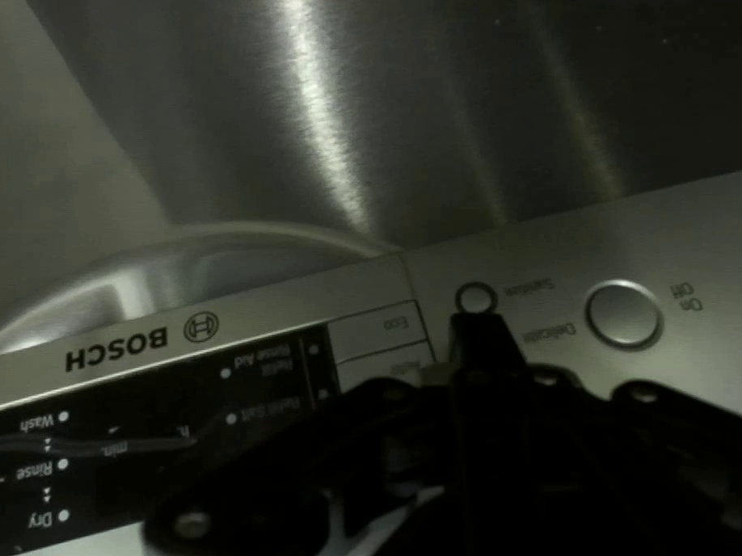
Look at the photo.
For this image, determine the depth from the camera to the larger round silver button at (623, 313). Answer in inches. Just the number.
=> 7
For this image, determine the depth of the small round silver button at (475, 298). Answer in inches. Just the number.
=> 7
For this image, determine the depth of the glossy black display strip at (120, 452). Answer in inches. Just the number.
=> 7
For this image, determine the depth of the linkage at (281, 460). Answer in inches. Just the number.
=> 4
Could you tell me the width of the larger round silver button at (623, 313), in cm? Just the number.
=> 2
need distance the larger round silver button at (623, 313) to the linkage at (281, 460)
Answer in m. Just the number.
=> 0.13
